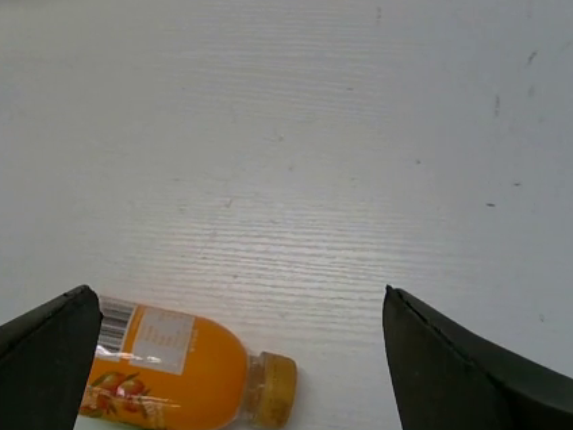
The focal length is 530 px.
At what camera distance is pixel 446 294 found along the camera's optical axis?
0.322m

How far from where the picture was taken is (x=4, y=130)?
14.66 inches

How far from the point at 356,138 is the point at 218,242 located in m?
0.114

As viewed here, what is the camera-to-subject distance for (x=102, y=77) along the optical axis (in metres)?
0.381

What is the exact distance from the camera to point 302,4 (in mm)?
389

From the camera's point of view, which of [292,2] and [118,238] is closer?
[118,238]

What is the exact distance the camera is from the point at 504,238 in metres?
0.331

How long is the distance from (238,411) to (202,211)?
5.17 inches

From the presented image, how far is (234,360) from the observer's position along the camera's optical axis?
27.2 cm

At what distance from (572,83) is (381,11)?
0.136 meters

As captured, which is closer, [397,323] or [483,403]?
[483,403]

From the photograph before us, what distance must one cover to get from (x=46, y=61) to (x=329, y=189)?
0.757 ft

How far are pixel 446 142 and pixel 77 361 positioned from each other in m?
0.285

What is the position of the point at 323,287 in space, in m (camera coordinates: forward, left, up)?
(0.327, -0.023, -0.045)

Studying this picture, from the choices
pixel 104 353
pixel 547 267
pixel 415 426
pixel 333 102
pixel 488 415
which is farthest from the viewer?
pixel 333 102

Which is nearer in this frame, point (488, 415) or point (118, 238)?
point (488, 415)

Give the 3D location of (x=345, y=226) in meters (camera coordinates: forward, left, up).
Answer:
(0.338, -0.037, -0.008)

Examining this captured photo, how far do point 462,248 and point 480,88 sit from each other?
11.1 cm

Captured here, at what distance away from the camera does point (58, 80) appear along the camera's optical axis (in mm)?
382

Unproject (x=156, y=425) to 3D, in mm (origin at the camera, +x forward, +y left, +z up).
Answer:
(263, 67, -108)

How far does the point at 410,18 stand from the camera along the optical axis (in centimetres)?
38.1

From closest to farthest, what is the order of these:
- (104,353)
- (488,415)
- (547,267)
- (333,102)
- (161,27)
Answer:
1. (488,415)
2. (104,353)
3. (547,267)
4. (333,102)
5. (161,27)

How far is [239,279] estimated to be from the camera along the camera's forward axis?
33.1 centimetres
